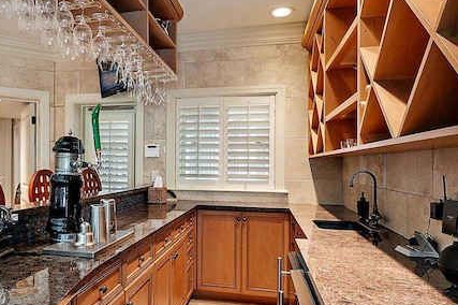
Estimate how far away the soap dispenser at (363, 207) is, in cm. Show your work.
Opposite edges: (363, 191), (363, 223)
Actual span: about 22.3 cm
Apparent span = 223 - 191 = 32 px
Focal length: about 360 px
Distance from the camera = focal length * actual span / apparent span = 360 * 22.3 / 32 = 250.9 cm
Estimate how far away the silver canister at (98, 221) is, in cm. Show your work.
Opposite edges: (97, 203), (99, 244)
Actual span: about 19.4 cm
Apparent span = sqrt((99 - 97)^2 + (244 - 203)^2) = 41 px
Distance from the camera = focal length * actual span / apparent span = 360 * 19.4 / 41 = 170.3 cm
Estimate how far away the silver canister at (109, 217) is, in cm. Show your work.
Opposite edges: (105, 198), (112, 235)
Actual span: about 19.7 cm
Apparent span = sqrt((112 - 105)^2 + (235 - 198)^2) = 38 px
Distance from the camera = focal length * actual span / apparent span = 360 * 19.7 / 38 = 186.6 cm
